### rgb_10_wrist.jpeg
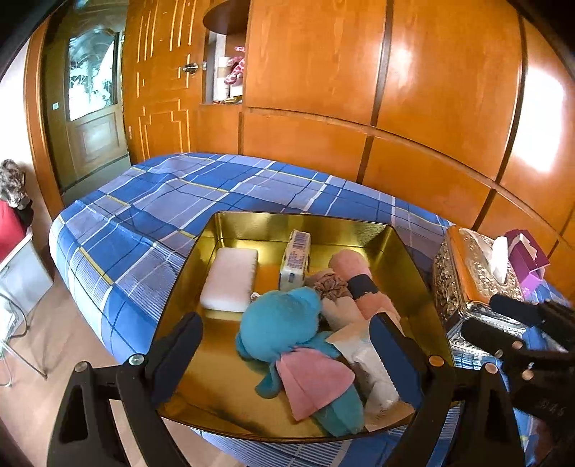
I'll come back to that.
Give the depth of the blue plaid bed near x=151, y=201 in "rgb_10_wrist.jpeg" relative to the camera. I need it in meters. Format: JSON {"result_m": 0.416}
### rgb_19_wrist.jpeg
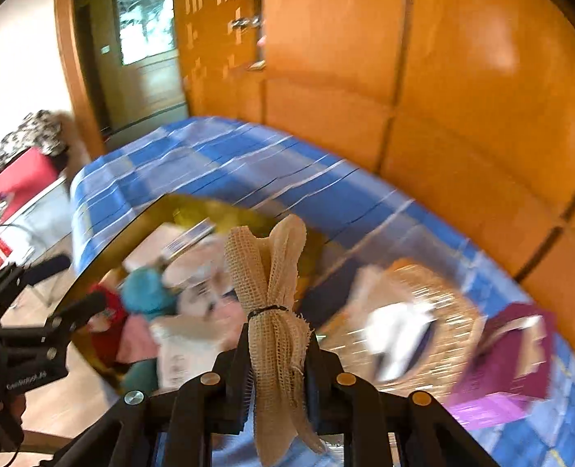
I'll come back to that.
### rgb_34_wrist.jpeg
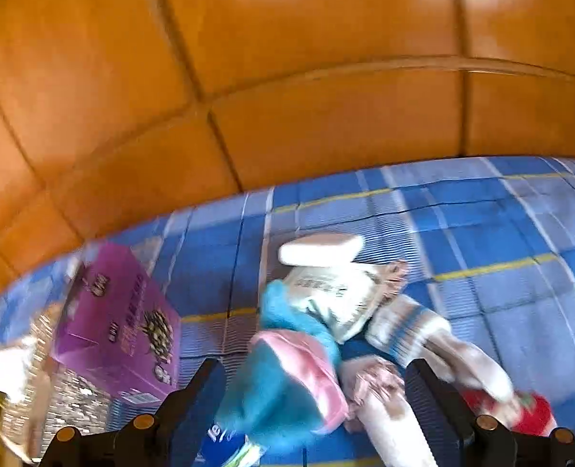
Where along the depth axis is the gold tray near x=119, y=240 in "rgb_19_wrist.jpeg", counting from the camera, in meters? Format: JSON {"result_m": 0.312}
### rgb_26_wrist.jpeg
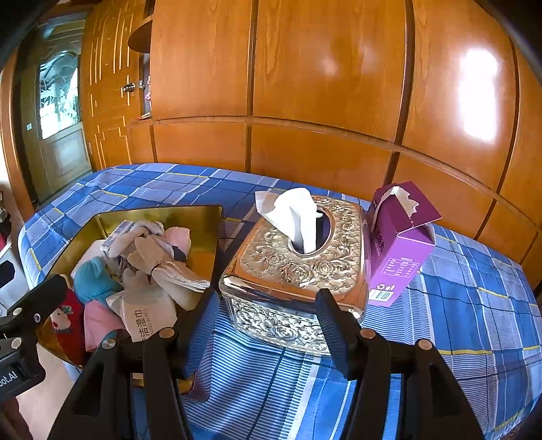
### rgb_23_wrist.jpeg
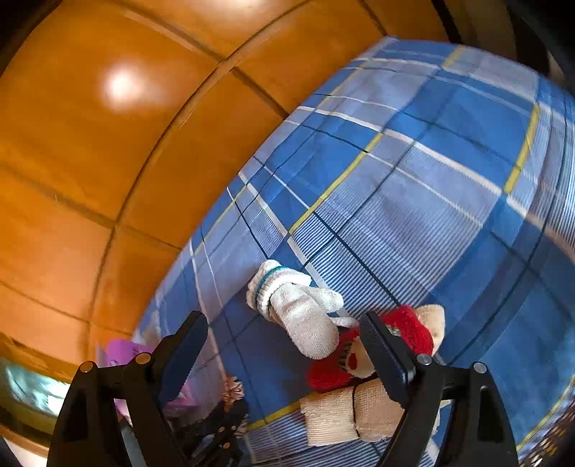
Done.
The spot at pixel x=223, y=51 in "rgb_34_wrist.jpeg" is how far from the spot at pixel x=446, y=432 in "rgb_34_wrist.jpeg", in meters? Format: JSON {"result_m": 0.432}
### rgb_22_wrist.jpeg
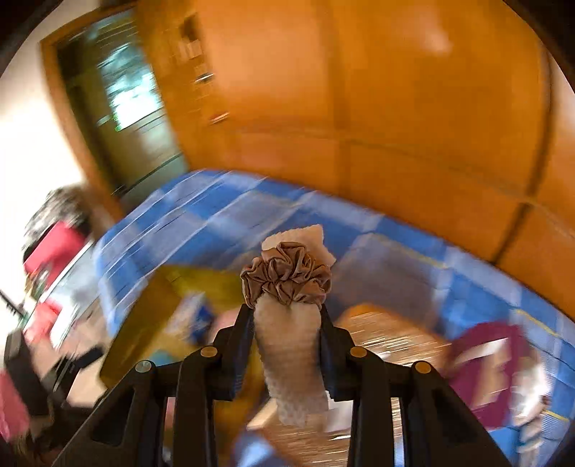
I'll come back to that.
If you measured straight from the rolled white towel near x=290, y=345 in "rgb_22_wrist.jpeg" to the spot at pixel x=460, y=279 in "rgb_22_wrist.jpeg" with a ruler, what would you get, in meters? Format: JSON {"result_m": 0.365}
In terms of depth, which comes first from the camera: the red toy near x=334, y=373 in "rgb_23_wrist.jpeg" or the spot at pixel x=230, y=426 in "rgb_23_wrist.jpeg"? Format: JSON {"result": "red toy near x=334, y=373 in \"rgb_23_wrist.jpeg\""}
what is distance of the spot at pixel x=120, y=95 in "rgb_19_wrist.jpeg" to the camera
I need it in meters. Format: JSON {"result_m": 2.294}
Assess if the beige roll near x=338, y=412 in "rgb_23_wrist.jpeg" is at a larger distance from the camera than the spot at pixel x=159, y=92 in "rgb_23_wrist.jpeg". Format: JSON {"result": false}
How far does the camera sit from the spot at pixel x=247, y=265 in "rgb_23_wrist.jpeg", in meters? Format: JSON {"result_m": 0.285}
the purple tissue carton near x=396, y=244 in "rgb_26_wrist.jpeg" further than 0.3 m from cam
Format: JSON {"result": false}
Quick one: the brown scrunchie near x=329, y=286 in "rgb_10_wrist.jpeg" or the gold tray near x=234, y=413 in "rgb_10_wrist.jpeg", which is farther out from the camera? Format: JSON {"result": "brown scrunchie"}
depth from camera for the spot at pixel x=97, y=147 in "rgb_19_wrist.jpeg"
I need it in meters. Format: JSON {"result_m": 1.277}
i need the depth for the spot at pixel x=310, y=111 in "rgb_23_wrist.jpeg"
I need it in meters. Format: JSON {"result_m": 0.324}
